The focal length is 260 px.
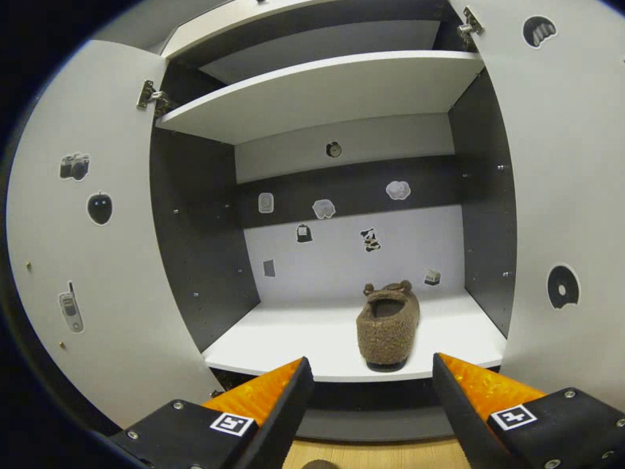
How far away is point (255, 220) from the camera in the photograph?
2.082 ft

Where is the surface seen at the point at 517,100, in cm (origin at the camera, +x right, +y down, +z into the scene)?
(18.9, -15.5, 15.4)

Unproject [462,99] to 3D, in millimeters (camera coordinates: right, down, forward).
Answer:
(255, -287, 340)

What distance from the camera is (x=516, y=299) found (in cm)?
21.5

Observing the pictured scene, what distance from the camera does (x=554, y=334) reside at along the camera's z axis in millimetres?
131

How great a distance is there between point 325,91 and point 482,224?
37.8cm

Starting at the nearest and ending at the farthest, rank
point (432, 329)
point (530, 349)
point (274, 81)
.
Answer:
point (530, 349), point (274, 81), point (432, 329)

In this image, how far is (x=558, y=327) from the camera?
0.126 m

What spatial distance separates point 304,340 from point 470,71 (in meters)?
0.601

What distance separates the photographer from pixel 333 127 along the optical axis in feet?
1.792

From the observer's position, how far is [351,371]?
1.061 feet

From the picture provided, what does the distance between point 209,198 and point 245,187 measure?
125 millimetres

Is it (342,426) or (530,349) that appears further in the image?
(342,426)

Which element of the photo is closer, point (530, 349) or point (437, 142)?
point (530, 349)

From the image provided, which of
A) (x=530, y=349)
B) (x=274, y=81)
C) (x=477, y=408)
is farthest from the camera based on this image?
(x=274, y=81)

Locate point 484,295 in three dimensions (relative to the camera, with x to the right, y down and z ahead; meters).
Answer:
(0.312, 0.131, 0.377)

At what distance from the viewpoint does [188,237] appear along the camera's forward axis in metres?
0.453

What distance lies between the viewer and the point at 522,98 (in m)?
0.144

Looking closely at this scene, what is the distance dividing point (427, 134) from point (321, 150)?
24.8cm

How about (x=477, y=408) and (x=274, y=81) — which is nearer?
(x=477, y=408)

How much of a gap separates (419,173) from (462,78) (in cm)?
25.9

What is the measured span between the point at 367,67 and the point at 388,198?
1.061ft

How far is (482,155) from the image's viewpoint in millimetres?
316
